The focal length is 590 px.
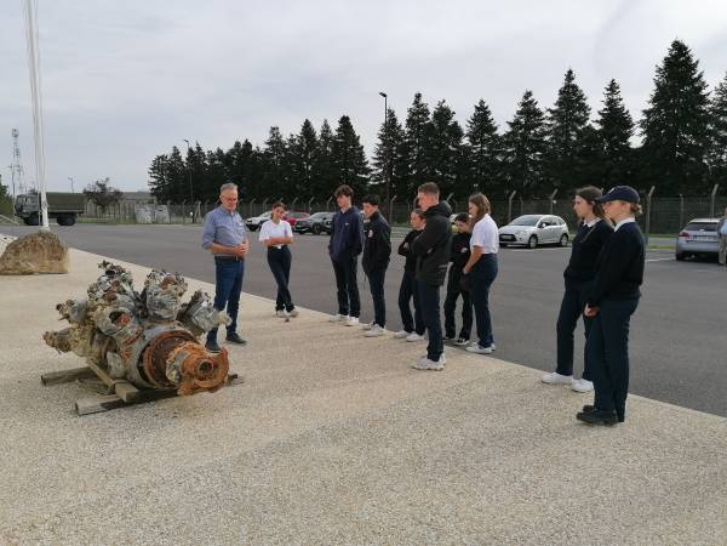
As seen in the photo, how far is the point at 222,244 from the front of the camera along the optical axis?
6.31 metres

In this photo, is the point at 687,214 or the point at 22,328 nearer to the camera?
the point at 22,328

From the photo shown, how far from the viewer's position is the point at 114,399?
14.9ft

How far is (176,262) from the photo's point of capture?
659 inches

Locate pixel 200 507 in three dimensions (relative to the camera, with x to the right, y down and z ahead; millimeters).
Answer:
(-848, 1220, 3057)

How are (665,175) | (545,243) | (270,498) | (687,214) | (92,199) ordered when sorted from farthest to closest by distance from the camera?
(92,199), (665,175), (687,214), (545,243), (270,498)

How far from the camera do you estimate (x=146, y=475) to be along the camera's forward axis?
3428 mm

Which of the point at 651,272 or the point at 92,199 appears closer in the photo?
the point at 651,272

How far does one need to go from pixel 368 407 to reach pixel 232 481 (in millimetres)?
1438

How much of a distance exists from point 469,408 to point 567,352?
3.92 ft

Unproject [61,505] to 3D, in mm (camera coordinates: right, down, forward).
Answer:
(-1589, 1219, 3086)

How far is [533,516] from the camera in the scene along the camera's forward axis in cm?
297

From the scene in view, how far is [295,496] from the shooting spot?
317 centimetres

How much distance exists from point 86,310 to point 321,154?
248 feet

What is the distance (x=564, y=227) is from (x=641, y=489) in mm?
23208

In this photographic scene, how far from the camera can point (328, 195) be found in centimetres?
7475

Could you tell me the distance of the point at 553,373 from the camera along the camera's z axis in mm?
5461

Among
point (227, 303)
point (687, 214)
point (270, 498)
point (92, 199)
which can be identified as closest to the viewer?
point (270, 498)

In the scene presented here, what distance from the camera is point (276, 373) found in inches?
215

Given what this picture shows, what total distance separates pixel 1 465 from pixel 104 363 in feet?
4.61

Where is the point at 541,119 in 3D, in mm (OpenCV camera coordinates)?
(19420, -16769, 64250)

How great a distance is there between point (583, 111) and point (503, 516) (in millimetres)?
67839

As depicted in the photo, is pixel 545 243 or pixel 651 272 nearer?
pixel 651 272
